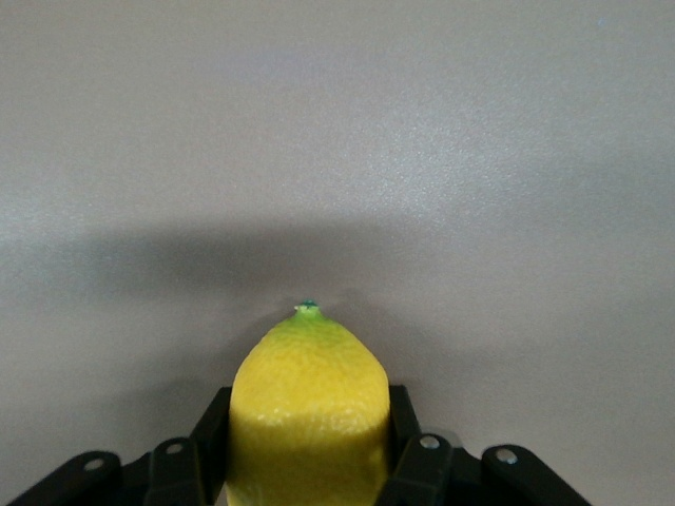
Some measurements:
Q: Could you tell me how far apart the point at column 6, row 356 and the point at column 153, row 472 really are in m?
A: approximately 0.115 m
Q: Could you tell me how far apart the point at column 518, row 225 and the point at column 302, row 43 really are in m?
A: approximately 0.110 m
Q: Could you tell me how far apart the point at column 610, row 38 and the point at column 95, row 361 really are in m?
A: approximately 0.242 m
